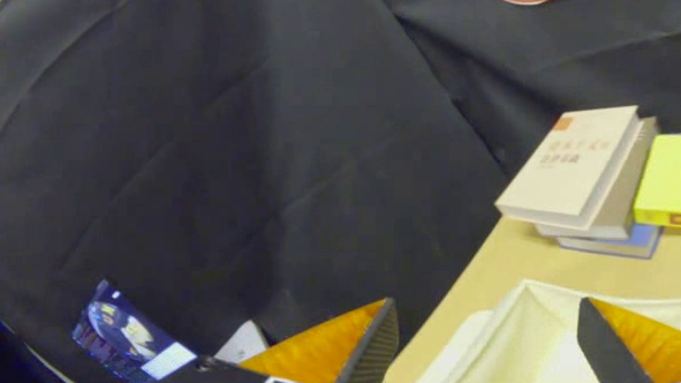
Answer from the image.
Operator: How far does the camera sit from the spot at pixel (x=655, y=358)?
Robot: It's about 7.0 centimetres away.
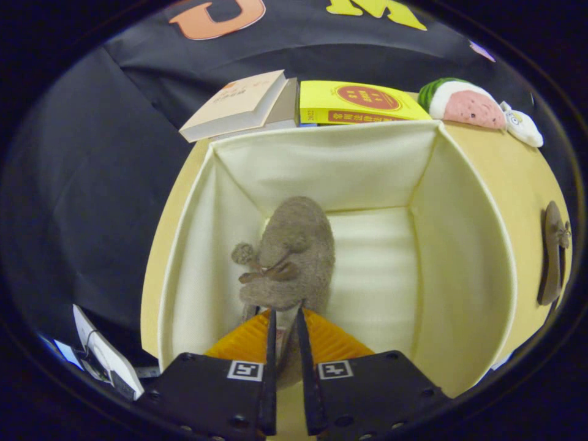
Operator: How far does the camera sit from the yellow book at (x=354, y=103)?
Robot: It's about 28.6 centimetres away.
